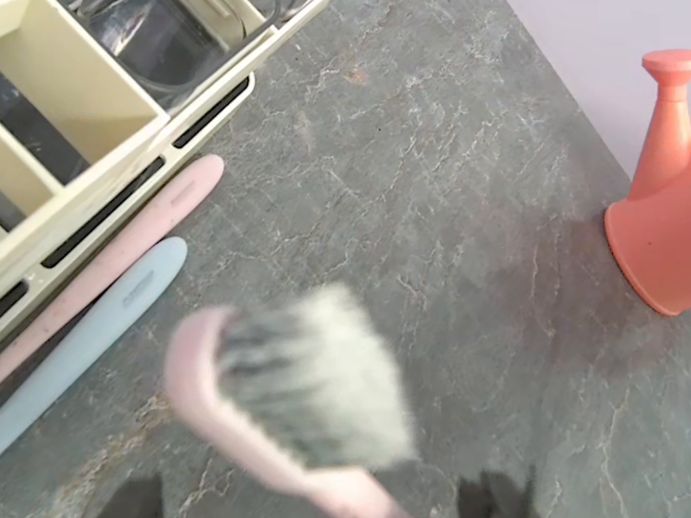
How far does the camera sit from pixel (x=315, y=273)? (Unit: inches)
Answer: 12.5
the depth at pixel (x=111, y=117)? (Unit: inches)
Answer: 6.0
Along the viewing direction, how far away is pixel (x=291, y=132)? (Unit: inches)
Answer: 13.7
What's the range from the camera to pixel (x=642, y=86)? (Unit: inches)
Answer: 25.7
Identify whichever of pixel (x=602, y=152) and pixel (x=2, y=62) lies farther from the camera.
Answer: pixel (x=602, y=152)
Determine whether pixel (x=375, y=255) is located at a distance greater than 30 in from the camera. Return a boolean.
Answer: false
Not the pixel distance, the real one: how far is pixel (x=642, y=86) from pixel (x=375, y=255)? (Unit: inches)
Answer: 17.5
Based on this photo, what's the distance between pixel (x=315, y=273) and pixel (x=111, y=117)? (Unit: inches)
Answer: 6.9
